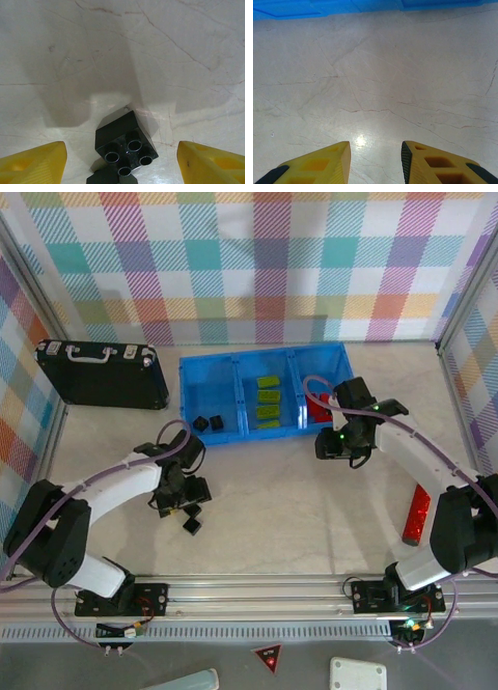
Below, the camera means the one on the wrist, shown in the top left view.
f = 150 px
Q: Sideways distance, fingertips to the black cube at 126,142?
A: Right 0.3 cm
Q: Estimate how far from the lens the black cube at 126,142 is.
A) 9.2 cm
B) 21.6 cm
C) 14.1 cm
A: A)
